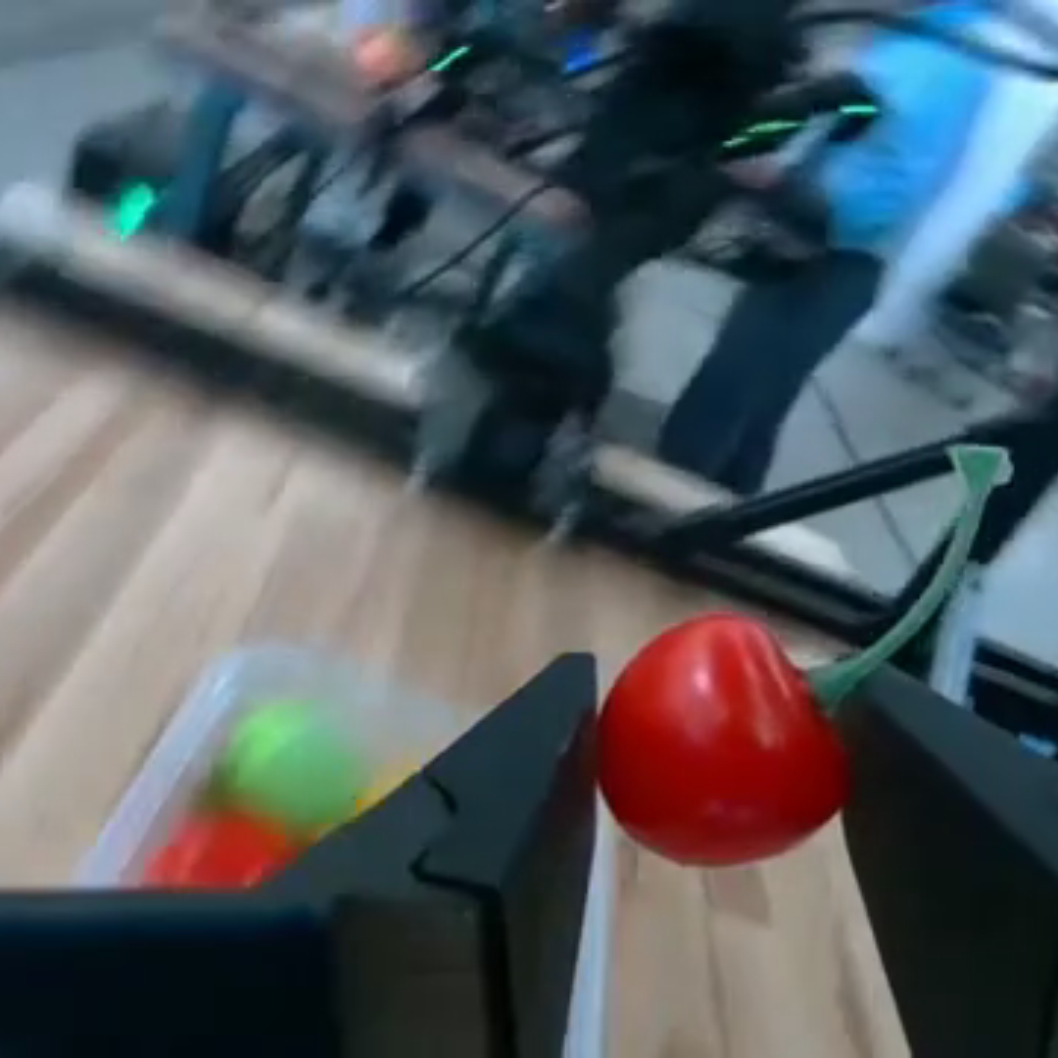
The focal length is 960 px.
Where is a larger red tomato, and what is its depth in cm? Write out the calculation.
Position in the image: (718, 745)
Opposite edges: (649, 644), (773, 855)
Size in the image = √((773 - 649)² + (855 - 644)²) = 245 px
Physical size ≈ 2.5 cm
Depth = focal length · physical size / size in the image = 960 · 2.5 / 245 = 9.8 cm
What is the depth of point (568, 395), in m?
0.683
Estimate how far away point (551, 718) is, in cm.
8.6
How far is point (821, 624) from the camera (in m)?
0.797
